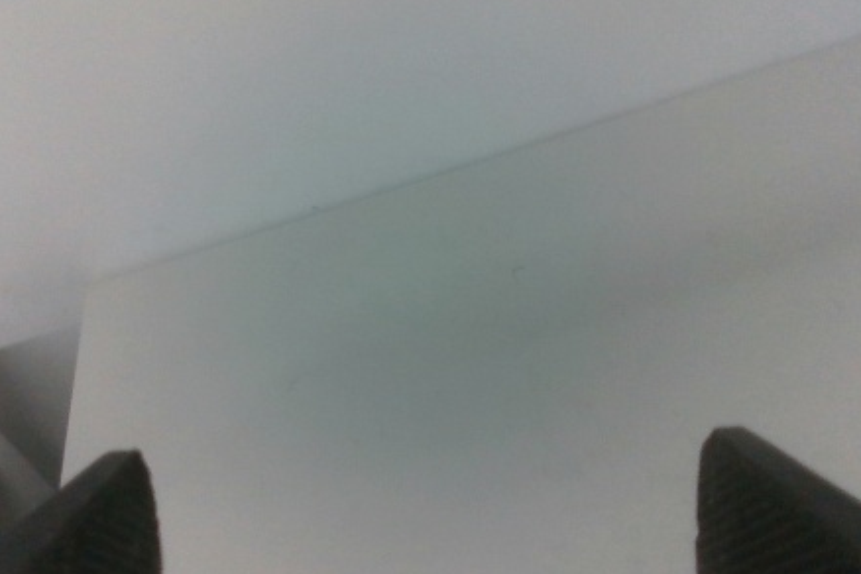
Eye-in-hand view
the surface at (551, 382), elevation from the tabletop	0.000 m
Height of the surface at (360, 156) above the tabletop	0.037 m
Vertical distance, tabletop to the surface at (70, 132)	0.127 m
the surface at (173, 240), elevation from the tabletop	0.020 m
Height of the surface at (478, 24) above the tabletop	0.106 m
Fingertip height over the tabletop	0.278 m
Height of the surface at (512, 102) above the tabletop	0.039 m
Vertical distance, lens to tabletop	0.379 m
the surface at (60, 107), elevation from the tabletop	0.144 m
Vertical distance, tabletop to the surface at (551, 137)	0.000 m
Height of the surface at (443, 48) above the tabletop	0.097 m
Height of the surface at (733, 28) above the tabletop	0.037 m
